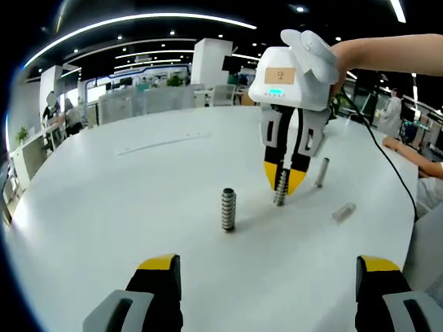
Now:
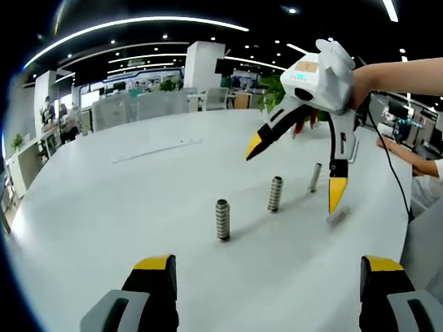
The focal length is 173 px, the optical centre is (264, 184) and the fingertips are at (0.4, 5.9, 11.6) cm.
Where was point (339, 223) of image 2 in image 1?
[345, 219]
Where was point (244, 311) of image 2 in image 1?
[247, 305]
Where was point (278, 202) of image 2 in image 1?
[284, 196]
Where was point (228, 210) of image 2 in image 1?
[234, 199]
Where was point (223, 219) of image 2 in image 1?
[229, 208]
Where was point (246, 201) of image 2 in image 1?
[252, 194]
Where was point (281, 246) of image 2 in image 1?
[286, 240]
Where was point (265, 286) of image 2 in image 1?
[268, 279]
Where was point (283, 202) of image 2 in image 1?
[290, 196]
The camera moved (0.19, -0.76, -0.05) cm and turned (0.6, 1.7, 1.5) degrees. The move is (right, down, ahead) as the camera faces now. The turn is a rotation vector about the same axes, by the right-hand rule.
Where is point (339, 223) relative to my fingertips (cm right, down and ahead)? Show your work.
In image 1: (345, 219)
Lens distortion: small
Corrected for the turn = (345, 219) rotated by (-0.6, -1.7, -1.5) degrees = (340, 218)
Disparity in y = 218 - 223 = -5 px, too small to triangulate
Depth ≈ 25.4 cm
Right of the camera ≈ 12.0 cm
Down from the camera ≈ 6.3 cm
Offset = (right, down, depth) - fingertips = (12.0, 6.3, 25.4) - (0.4, 5.9, 11.6) = (11.6, 0.4, 13.8) cm
Between the fingers? no
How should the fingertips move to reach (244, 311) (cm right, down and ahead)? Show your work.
In image 1: (247, 305)
Lens distortion: too large to triangulate
Depth ≈ 13.0 cm
Right of the camera ≈ -1.9 cm
Down from the camera ≈ 12.0 cm
Offset = (right, down, depth) - fingertips = (-1.9, 12.0, 13.0) - (0.4, 5.9, 11.6) = (-2.3, 6.1, 1.4) cm
Between the fingers? no
